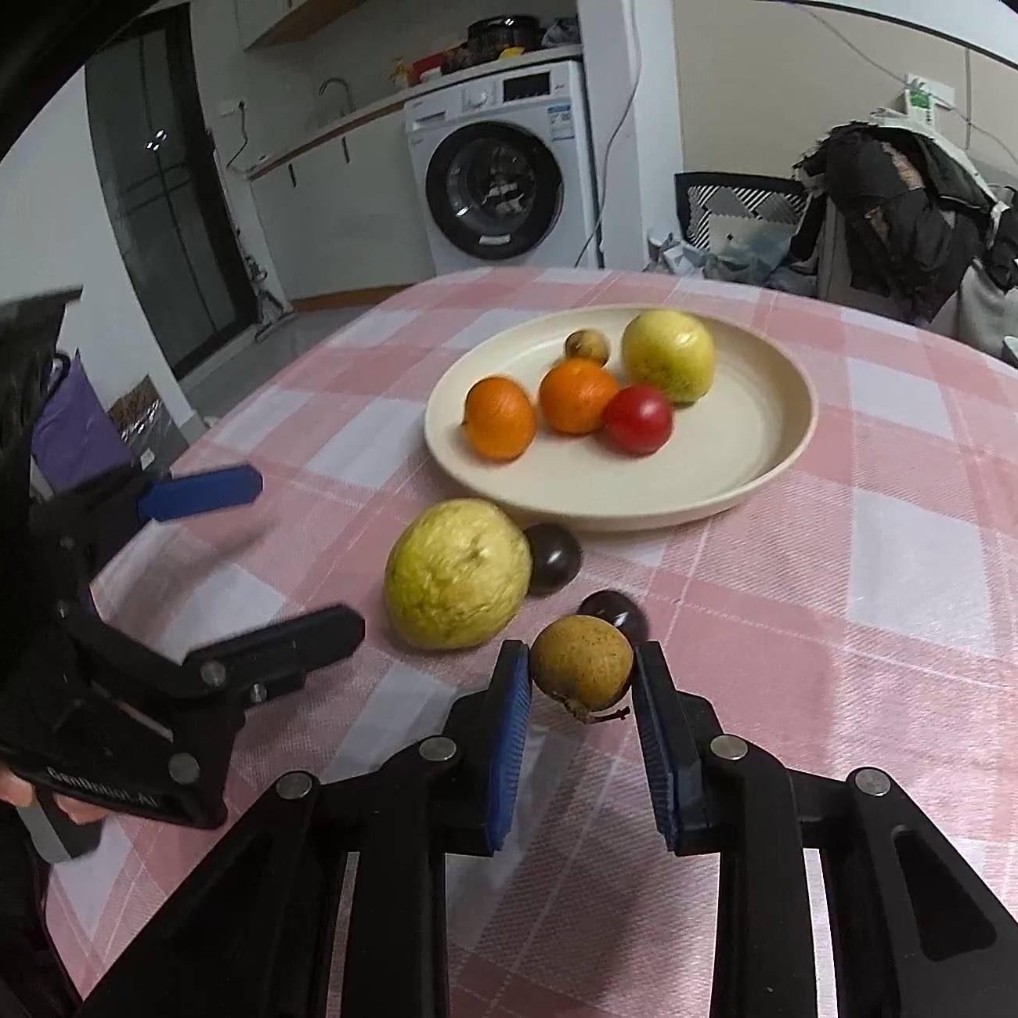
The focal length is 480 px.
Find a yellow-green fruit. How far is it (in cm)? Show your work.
Position in the image: (459, 567)
Edges: (458, 499), (458, 647)
Span in the image = 647 - 499 = 148 px
Actual span ≈ 4.6 cm
Distance = focal length · actual span / span in the image = 480 · 4.6 / 148 = 14.9 cm
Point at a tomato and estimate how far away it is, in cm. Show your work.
Position in the image: (637, 415)
Edges: (616, 394), (664, 442)
Span in the image = √((664 - 616)² + (442 - 394)²) = 68 px
Actual span ≈ 3.1 cm
Distance = focal length · actual span / span in the image = 480 · 3.1 / 68 = 21.9 cm
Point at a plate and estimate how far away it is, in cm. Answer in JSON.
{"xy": [754, 422], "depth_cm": 22.8}
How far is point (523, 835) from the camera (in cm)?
12.1
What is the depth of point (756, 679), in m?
0.146
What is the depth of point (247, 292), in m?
1.749
